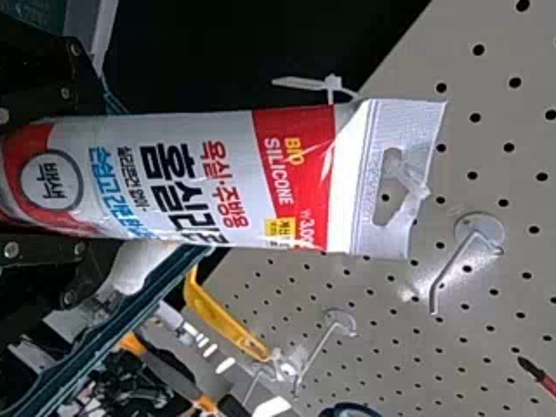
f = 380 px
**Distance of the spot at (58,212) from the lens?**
99 millimetres

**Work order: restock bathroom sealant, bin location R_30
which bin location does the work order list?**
R_30

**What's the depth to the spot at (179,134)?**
86 millimetres

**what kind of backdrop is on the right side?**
It's a light grey pegboard with rows of holes and metal hooks.

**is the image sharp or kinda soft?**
Somewhat soft and grainy

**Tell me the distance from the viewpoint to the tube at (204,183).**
86 millimetres

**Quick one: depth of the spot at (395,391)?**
409 millimetres

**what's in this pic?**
A gripper is holding a white and red silicone package with Korean text in front of a pegboard with metal hooks, with assorted tools below.

